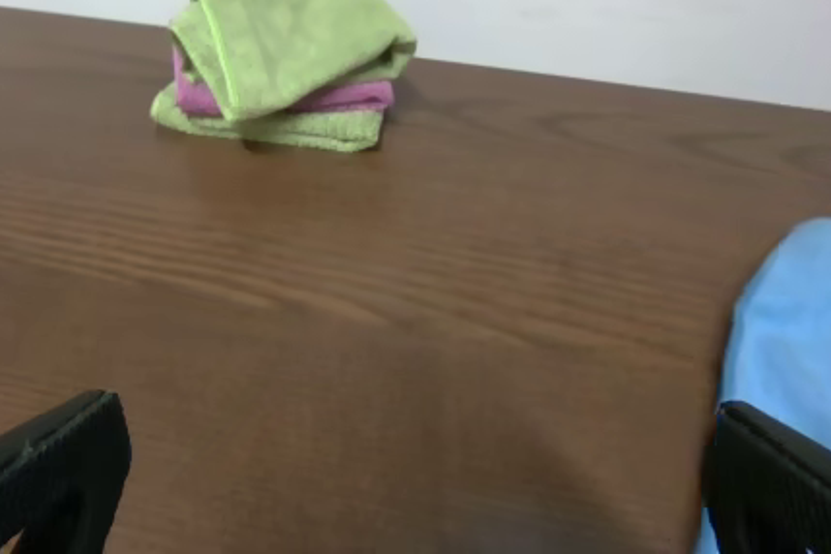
left or right of the gripper, the green cloth at (297, 31)?
=> left
Need depth of the green cloth at (297, 31) from the camera. (in centimetres) Round it.
=> 45
